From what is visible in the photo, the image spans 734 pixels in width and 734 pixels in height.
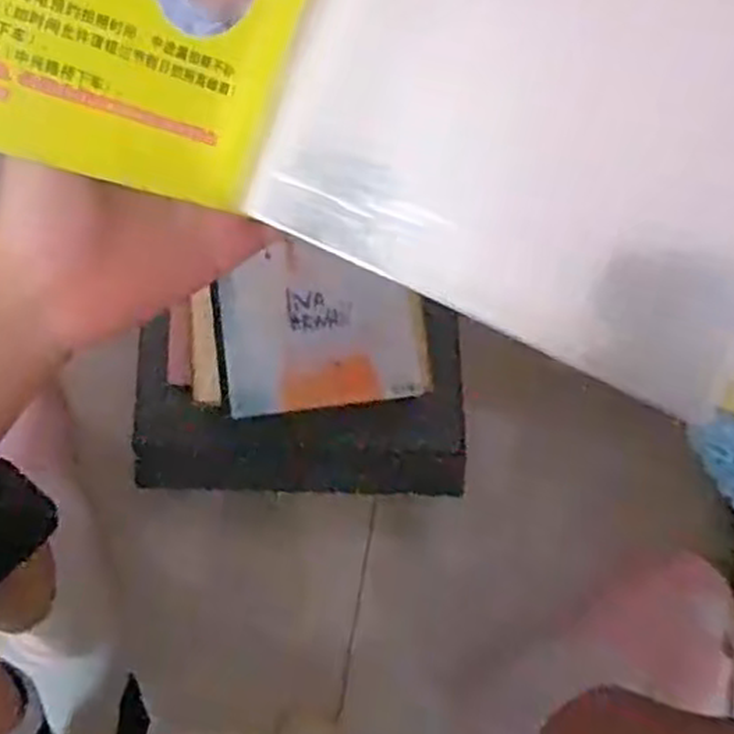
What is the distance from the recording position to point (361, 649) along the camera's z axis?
2.338ft

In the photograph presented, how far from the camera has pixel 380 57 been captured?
0.239 m

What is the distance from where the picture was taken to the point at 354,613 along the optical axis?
2.355 feet

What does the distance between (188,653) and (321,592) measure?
0.116 m

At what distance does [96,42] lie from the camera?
21.1 centimetres

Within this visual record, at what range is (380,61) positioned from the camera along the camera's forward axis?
0.239 meters

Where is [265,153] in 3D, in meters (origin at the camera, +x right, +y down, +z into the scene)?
(-0.033, -0.068, 0.249)

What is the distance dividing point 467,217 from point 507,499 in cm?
51.2

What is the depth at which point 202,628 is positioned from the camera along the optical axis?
701 millimetres

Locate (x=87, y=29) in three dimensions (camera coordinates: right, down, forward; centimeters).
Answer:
(-7.8, -9.4, 20.8)

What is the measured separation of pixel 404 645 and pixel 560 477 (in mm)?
184

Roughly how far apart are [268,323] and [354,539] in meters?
0.238

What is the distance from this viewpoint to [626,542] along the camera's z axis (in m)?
0.708

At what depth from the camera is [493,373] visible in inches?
28.64

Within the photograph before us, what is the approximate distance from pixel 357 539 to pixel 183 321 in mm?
246

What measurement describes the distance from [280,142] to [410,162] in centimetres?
4.1

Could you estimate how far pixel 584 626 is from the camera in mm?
716

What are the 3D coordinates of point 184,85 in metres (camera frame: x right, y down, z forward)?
(-0.056, -0.086, 0.234)
